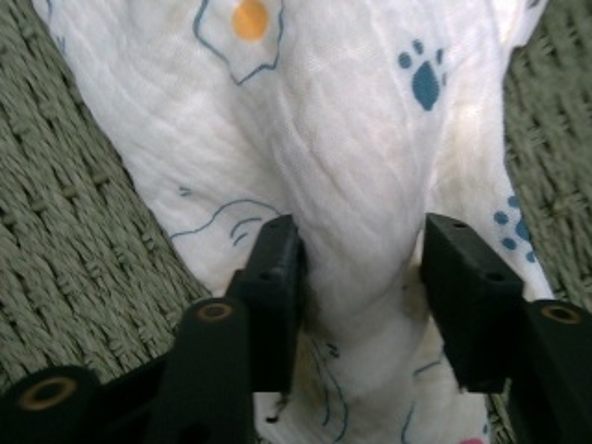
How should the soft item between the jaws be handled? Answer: Pinch it gently and lift slowly so the thin material doesn't snag or slip.
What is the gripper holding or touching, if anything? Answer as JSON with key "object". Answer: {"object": "white fabric with printed drawings"}
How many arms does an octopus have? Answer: Eight
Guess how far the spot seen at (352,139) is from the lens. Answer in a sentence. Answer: The photo places the spot seen at (352,139) at a depth of 3.1 in.
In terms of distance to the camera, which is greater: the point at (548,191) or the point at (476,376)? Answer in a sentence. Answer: Between the point at (476,376) and the point at (548,191), the one that lies farther from the camera is the point at (548,191).
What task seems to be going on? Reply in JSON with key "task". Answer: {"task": "grasping a piece of patterned white fabric"}
